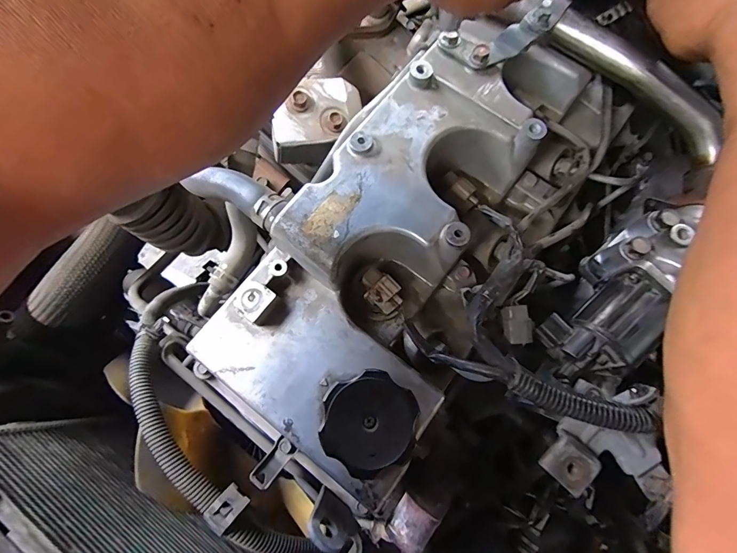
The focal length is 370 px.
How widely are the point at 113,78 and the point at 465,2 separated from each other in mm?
177

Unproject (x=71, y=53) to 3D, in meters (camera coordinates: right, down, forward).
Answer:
(-0.091, -0.069, 0.113)

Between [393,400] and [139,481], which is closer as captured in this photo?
[393,400]

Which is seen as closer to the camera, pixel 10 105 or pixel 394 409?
pixel 10 105

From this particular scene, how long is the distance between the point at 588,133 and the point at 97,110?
41.8 cm

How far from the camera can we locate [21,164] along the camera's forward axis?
12.0 cm

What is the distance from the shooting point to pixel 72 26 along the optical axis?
0.112 meters

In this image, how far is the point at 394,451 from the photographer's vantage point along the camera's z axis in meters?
0.239

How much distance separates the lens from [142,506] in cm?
47.0

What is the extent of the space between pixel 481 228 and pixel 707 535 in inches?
9.36

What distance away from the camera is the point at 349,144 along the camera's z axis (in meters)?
0.277

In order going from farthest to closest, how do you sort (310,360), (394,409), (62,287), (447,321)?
(62,287) > (447,321) > (310,360) > (394,409)

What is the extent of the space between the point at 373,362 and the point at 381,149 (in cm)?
15.9

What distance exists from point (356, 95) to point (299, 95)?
56 mm

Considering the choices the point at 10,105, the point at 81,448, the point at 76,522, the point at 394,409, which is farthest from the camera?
the point at 81,448

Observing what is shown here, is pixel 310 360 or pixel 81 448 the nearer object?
pixel 310 360

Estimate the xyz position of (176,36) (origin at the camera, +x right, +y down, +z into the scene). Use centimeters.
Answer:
(-6.7, -8.4, 12.9)

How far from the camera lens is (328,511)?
0.913ft

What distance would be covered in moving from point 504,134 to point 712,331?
0.657 ft

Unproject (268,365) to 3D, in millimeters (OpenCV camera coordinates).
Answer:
(-74, 67, 274)

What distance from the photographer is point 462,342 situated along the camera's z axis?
12.27 inches

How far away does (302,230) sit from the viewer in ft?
0.855

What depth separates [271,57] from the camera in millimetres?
156
